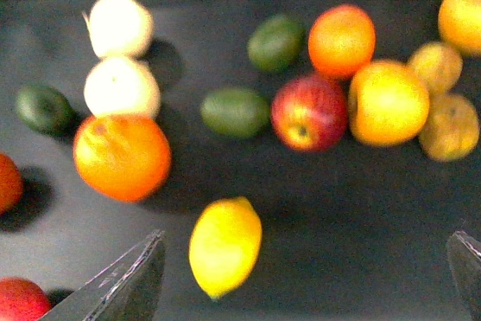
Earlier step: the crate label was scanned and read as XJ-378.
Does the red apple at (310, 111) measure less than 50 mm from side to side?
No
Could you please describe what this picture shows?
Assorted colourful fruits and a few rounded white items are spread over a dark surface, with dark gripper fingers visible at the lower edges.
The rounder yellow-orange fruit at (388, 102) — how wide is it in reality?
80 mm
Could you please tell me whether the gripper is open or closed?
It is open.
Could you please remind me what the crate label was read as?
The crate label was read as XJ-378.
